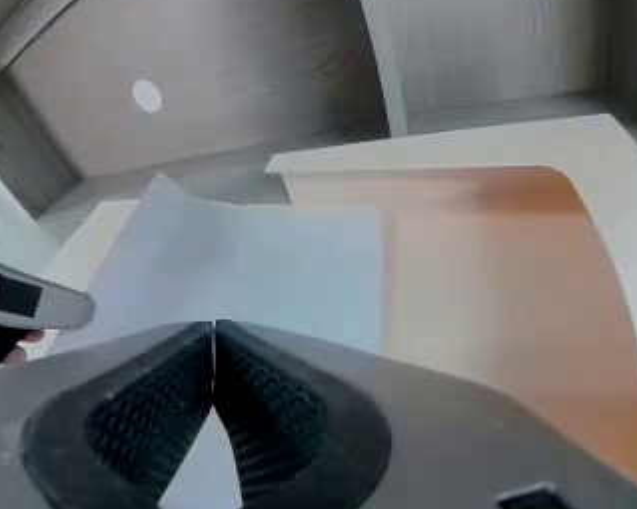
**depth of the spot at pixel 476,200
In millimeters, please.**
215

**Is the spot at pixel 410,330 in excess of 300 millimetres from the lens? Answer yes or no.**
No.

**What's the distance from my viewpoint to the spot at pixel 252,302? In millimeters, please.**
214

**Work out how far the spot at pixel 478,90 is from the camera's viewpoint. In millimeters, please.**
289

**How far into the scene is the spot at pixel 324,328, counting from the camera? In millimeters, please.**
189

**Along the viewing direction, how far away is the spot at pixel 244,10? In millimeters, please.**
236

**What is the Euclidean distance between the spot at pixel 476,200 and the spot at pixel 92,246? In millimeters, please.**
379

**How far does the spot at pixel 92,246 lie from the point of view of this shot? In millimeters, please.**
288

